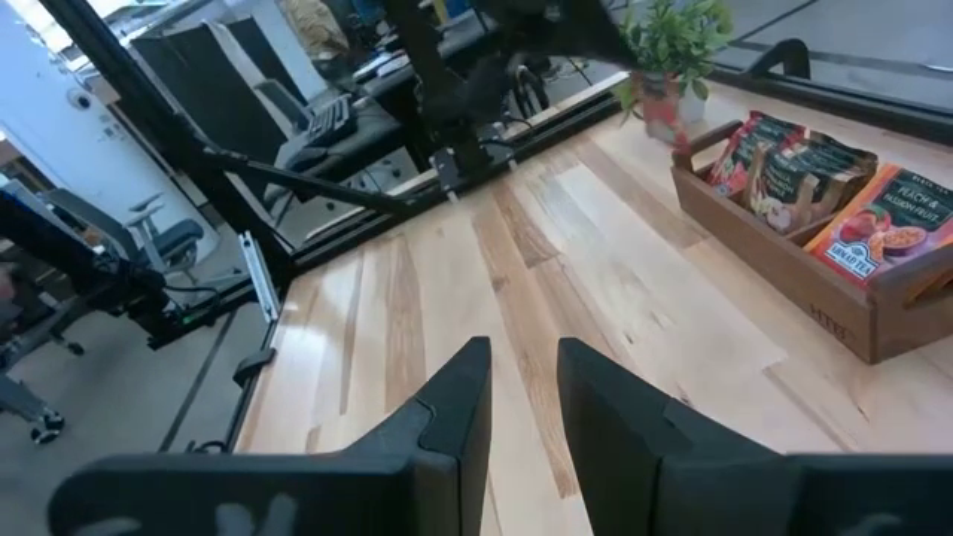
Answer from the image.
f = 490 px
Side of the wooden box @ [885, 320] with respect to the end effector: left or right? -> right
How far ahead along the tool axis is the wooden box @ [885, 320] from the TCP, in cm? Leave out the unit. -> 15.1
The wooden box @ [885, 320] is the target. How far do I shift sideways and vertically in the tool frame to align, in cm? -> right: 22.2, then down: 6.7
